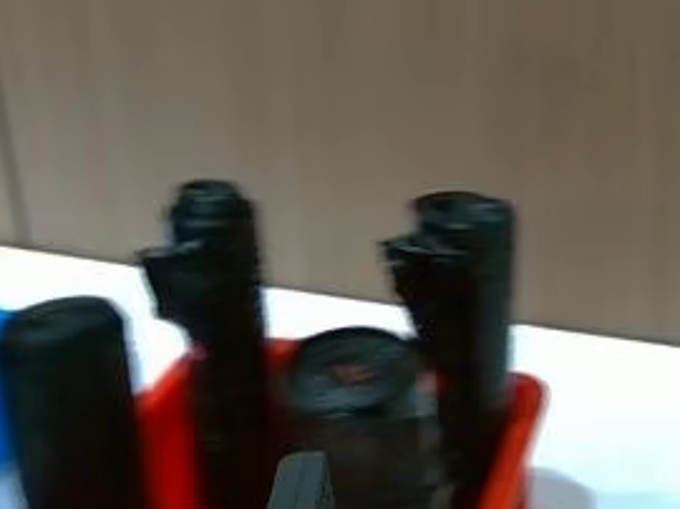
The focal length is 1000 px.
Prompt: Given the surface at x=212, y=296 and the surface at x=431, y=21, return the one closer to the camera.
Response: surface at x=212, y=296

Prompt: Which is nearer in depth, the surface at x=164, y=386 or the surface at x=366, y=74?
Response: surface at x=164, y=386

Prompt: What is the distance between the camera and the surface at x=464, y=81, in millimeters?
Response: 588

Prompt: what is distance between the surface at x=464, y=81 and the surface at x=583, y=160
[millimeters]
Response: 85

Prompt: how far away is the surface at x=583, y=160 from the camera in this shot
[millimeters]
Response: 579

